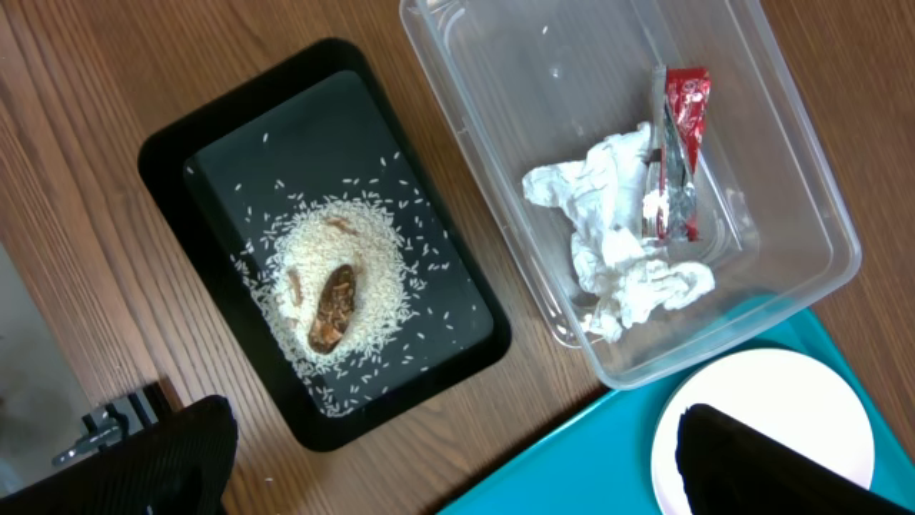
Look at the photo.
The black tray at x=312, y=105 is roughly 8 inches across.
Measured in 3D, the distance from the white plate at x=769, y=386 to the black tray at x=312, y=105 is 18 inches.
A ruler laid along the black tray at x=312, y=105 would read about 11 inches.
